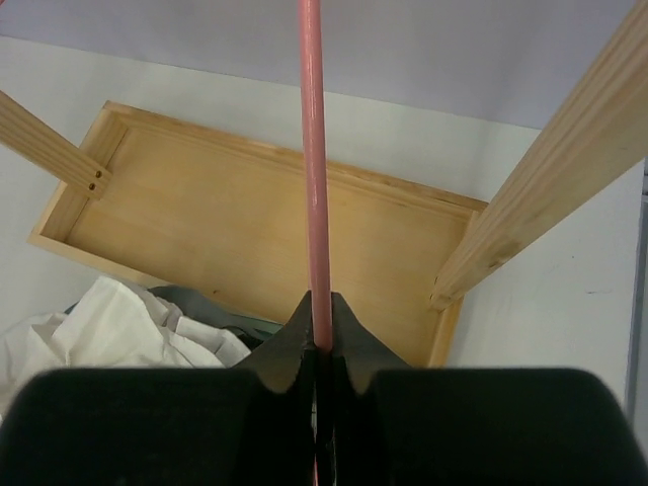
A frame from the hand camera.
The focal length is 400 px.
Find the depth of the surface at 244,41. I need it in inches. I'd say 22.1 inches.
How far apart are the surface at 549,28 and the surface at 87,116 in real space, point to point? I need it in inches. Somewhere around 26.8 inches.
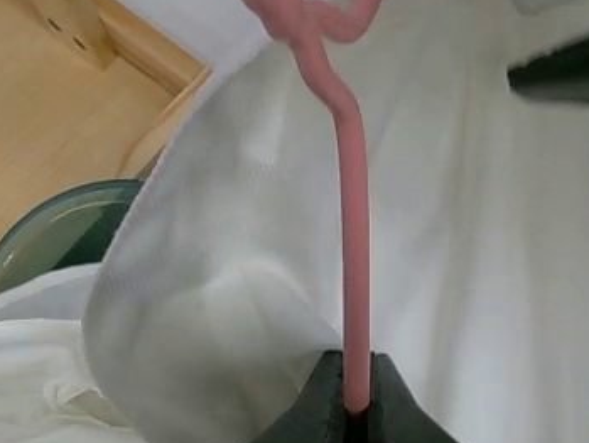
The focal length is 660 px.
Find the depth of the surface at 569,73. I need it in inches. I'd say 4.5 inches.
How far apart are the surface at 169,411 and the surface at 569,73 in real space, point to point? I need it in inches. Somewhere around 3.8 inches.
